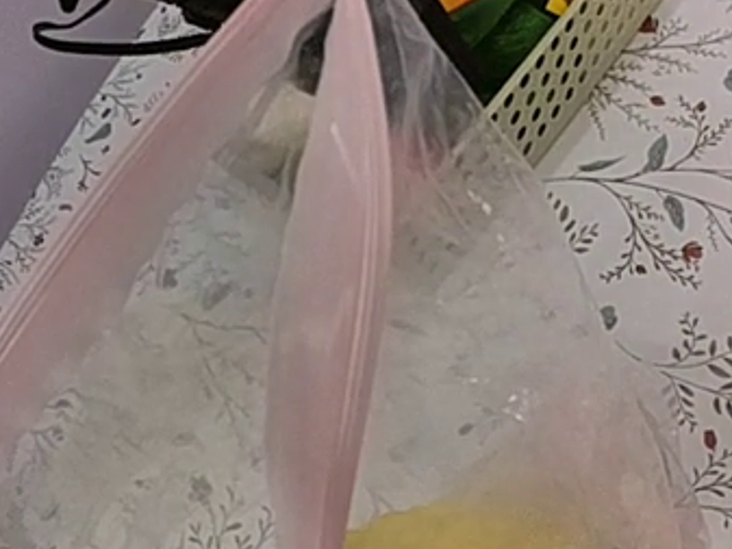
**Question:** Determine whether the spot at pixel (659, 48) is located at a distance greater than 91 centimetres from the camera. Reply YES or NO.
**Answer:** NO

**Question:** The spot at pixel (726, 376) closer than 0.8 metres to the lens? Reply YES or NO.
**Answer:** YES

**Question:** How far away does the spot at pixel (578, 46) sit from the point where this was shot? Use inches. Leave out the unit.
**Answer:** 16

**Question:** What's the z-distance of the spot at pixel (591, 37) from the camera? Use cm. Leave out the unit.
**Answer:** 41

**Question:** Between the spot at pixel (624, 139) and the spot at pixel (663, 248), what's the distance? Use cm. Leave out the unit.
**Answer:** 8

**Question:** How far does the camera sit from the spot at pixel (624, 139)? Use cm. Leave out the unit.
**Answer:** 42

